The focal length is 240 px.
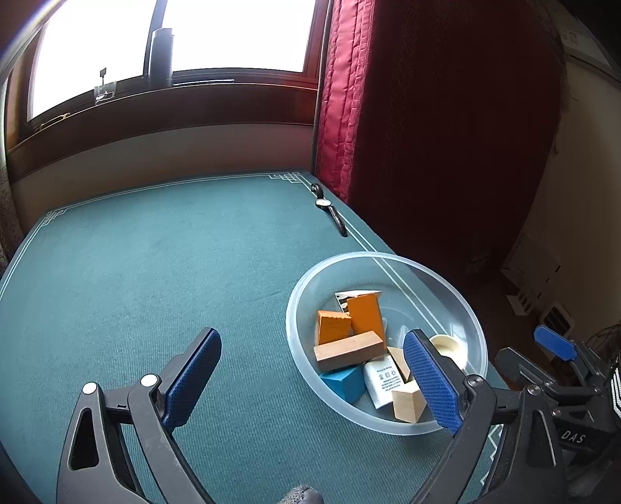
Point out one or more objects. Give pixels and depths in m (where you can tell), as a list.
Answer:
- clear round plastic bowl (446, 287)
- green felt table (155, 271): 0.268 m

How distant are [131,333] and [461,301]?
39.3 cm

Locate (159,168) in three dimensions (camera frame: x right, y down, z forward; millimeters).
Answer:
(-394, -243, 494)

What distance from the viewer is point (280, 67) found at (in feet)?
1.891

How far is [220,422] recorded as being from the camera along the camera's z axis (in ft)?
0.507

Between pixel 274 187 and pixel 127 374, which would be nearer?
pixel 127 374

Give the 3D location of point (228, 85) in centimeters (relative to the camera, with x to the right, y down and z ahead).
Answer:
(-20.6, -43.9, 44.7)

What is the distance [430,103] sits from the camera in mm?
395

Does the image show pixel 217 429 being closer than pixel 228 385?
Yes

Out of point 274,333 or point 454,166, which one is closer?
point 274,333

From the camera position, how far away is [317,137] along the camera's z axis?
545mm

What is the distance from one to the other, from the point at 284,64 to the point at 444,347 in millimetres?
851

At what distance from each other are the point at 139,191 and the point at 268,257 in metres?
0.389

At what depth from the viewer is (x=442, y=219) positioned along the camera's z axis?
0.652 metres

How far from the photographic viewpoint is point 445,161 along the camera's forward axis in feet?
1.689

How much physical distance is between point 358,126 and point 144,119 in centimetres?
51.3

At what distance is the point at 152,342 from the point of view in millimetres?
195

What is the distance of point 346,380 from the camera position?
180 mm
